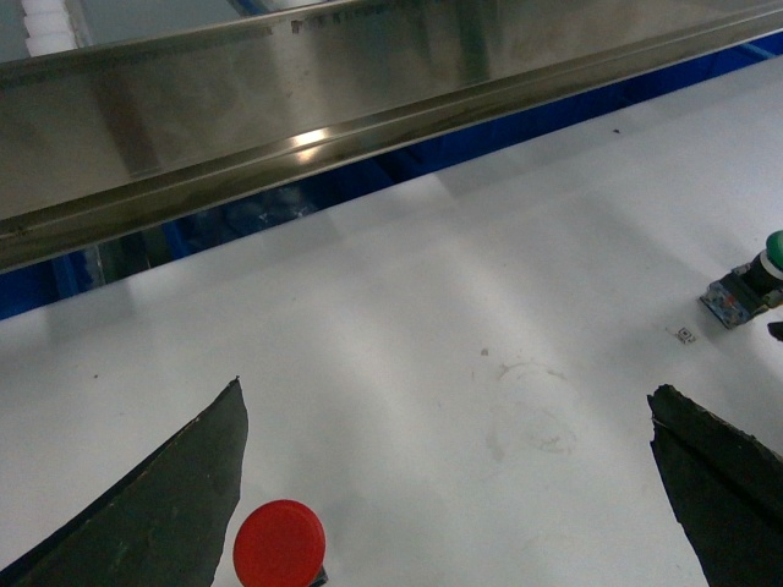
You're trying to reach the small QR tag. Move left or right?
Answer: Right
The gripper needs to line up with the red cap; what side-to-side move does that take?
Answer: Left: 5.9 centimeters
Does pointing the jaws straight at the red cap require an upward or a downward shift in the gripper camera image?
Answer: Down
